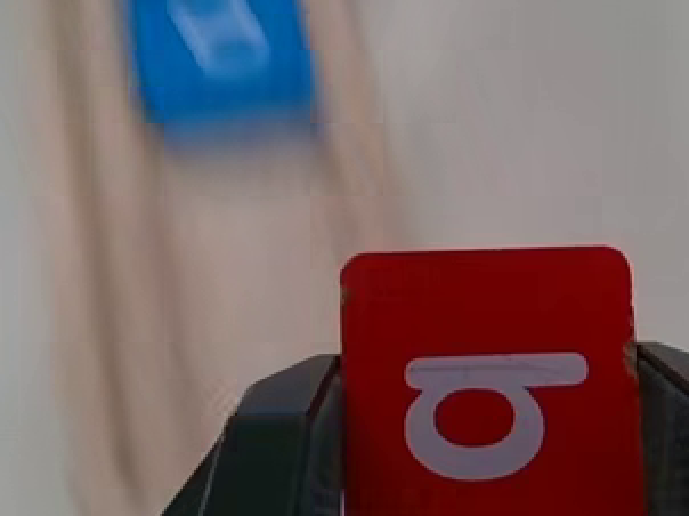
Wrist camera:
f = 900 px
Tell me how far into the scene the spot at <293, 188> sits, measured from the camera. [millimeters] about 188 mm
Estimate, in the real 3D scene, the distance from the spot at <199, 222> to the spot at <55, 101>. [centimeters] about 4.2 cm
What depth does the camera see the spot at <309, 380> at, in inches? about 3.6 in
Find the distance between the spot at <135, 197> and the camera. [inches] about 7.6 in
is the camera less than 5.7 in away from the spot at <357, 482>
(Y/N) Y
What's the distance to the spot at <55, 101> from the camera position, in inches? about 7.8 in
